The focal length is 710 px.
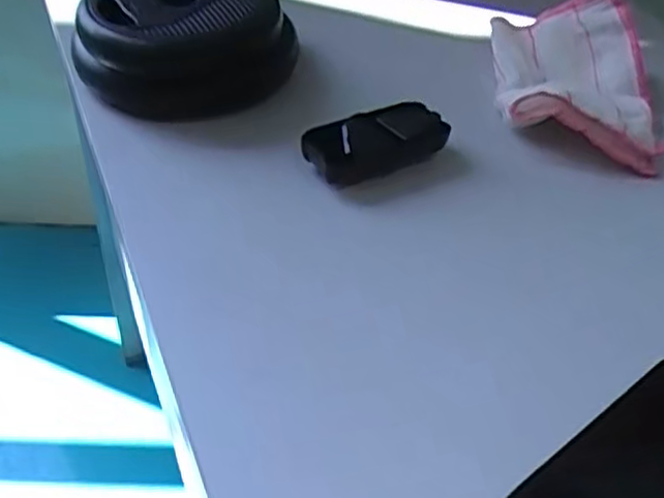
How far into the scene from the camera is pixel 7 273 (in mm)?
1469

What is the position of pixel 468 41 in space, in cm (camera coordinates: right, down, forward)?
(13.5, -20.8, 72.8)

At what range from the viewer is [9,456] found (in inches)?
43.98

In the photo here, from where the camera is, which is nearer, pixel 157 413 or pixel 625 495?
pixel 625 495

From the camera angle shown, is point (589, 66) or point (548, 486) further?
point (589, 66)

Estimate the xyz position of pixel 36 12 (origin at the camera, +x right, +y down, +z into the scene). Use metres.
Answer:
(-0.450, -0.361, 1.050)

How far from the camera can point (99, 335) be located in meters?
1.339

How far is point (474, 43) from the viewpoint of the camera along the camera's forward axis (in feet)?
2.383

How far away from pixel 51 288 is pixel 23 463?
0.443 meters

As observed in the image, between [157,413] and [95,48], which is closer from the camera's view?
[95,48]

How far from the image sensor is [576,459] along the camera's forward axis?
36.1 centimetres

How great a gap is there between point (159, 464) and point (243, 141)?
0.758 m

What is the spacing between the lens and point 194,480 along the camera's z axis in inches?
43.46

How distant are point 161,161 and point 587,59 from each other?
15.10 inches

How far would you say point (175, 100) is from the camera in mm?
560

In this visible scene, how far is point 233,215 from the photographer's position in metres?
0.655

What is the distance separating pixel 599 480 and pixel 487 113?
352 millimetres

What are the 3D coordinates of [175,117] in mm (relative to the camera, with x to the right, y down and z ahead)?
(-128, -108, 571)

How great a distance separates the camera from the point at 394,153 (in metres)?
0.541

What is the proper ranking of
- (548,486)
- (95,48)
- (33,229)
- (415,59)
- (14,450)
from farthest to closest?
(33,229) → (14,450) → (415,59) → (95,48) → (548,486)

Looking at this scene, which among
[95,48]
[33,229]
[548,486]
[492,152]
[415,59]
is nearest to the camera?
[548,486]

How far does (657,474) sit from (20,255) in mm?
1423

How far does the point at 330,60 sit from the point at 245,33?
0.202 m
